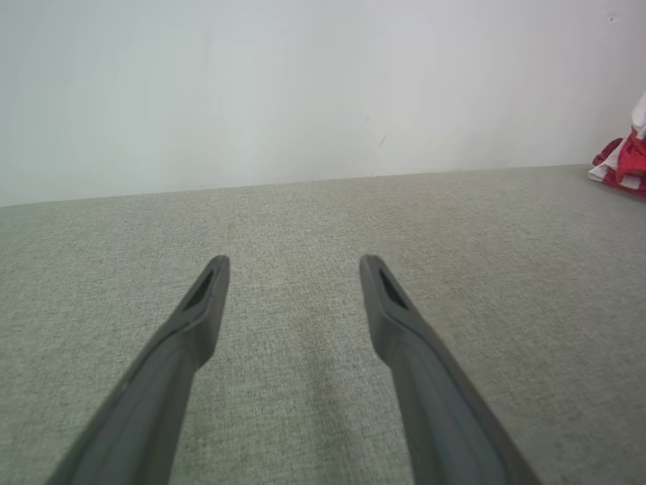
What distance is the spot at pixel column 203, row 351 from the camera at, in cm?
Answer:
8.1 cm.
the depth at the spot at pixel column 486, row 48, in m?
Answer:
0.491 m.
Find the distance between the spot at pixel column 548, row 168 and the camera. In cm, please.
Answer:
43.9 cm.
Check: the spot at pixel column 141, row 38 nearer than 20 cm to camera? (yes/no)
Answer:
No.
